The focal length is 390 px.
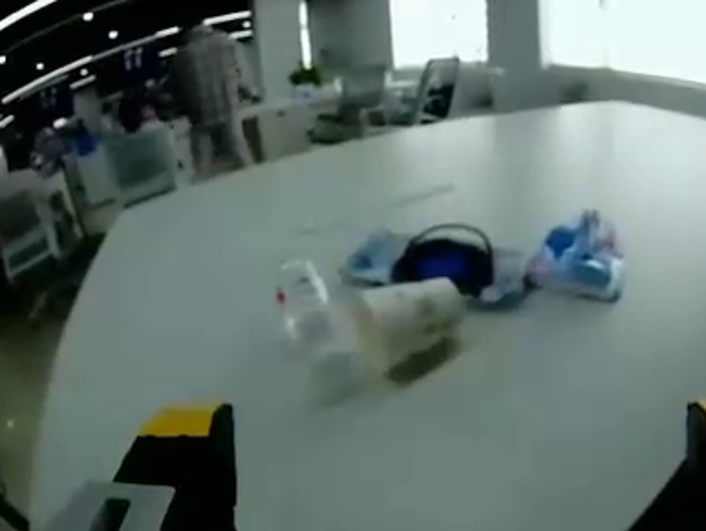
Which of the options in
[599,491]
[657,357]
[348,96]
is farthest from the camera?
[348,96]

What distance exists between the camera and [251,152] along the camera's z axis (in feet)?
10.240

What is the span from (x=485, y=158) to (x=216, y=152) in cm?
238.7

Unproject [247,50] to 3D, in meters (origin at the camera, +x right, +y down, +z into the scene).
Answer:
(-1.898, -3.316, 5.416)

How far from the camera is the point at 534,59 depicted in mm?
2526

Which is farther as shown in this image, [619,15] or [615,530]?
[619,15]

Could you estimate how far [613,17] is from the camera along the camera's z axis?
1770 millimetres

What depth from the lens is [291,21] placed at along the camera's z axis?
503.1 centimetres

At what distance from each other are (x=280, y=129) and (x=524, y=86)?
206.9 centimetres

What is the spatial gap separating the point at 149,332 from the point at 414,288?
0.350 meters

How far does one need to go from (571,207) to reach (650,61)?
2214mm

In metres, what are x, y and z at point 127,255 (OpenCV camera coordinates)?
(-0.468, -0.012, 0.694)

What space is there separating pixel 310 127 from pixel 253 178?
2385 millimetres

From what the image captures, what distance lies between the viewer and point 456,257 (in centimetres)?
43.3

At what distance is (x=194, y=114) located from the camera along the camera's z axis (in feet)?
8.151

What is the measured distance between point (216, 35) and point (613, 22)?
2.782m

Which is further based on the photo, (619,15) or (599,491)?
(619,15)

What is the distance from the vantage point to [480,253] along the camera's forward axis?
42.7 centimetres

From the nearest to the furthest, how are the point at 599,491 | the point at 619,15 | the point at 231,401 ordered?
the point at 599,491
the point at 231,401
the point at 619,15

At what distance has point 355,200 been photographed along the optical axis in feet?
2.360

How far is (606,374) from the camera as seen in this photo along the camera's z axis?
0.848 ft

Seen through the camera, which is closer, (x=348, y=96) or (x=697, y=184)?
(x=697, y=184)

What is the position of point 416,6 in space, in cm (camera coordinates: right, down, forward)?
(54.4, -295.1, 370.3)
